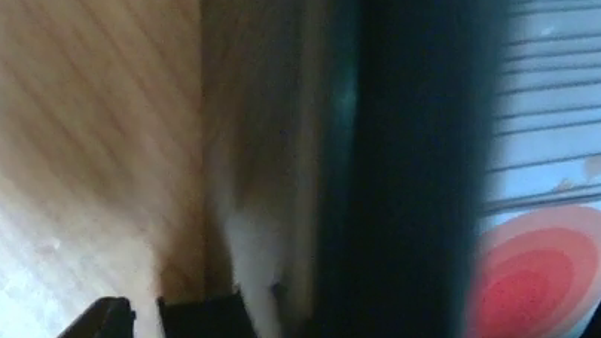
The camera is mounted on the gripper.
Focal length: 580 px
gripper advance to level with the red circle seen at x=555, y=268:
3.3 centimetres
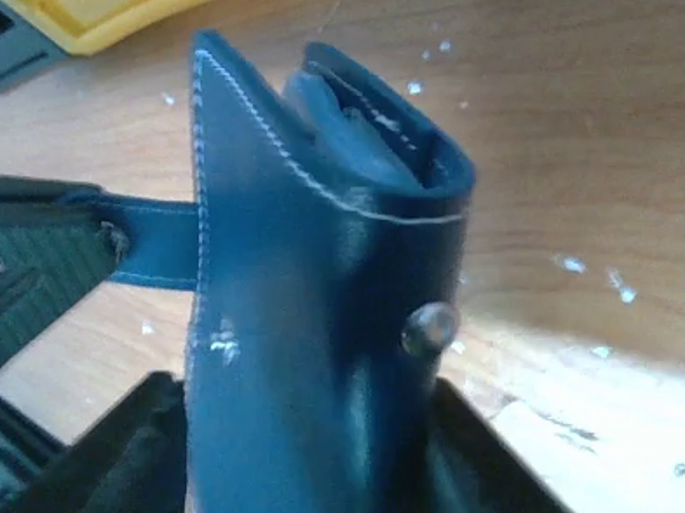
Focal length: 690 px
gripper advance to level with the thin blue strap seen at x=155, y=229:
5.5 centimetres
